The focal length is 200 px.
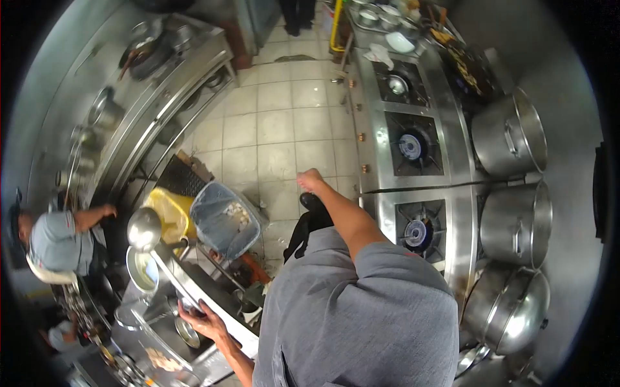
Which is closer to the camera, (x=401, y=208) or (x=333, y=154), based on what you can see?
(x=401, y=208)

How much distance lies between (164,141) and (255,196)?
983 mm

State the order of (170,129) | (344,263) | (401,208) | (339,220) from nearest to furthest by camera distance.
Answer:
(344,263), (339,220), (401,208), (170,129)

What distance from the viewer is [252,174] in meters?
1.53

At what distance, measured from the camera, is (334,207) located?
53.9 cm

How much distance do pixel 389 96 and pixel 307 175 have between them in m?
0.57

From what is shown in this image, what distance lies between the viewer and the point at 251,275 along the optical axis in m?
1.39

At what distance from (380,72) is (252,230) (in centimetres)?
111.2

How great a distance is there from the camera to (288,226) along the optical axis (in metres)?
1.51

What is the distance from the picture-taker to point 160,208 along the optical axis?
0.92 metres

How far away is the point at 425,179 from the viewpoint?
81.9 cm

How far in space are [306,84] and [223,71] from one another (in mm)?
756

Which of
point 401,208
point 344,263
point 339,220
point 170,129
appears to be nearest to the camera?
point 344,263

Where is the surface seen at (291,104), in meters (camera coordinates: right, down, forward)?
(-0.124, -0.735, 1.554)

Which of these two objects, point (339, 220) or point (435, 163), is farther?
point (435, 163)

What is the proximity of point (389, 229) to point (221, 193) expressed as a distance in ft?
3.16

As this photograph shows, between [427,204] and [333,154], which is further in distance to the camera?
[333,154]

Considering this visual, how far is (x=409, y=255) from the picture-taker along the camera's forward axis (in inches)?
9.30

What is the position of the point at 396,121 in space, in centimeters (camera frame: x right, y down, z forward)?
(41.2, -32.2, 80.0)

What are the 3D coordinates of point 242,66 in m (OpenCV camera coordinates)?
(-0.591, -1.179, 1.517)

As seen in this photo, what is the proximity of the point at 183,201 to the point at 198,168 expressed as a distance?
31.9 centimetres

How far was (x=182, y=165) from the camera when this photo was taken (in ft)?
4.99

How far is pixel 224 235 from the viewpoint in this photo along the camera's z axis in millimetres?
1115
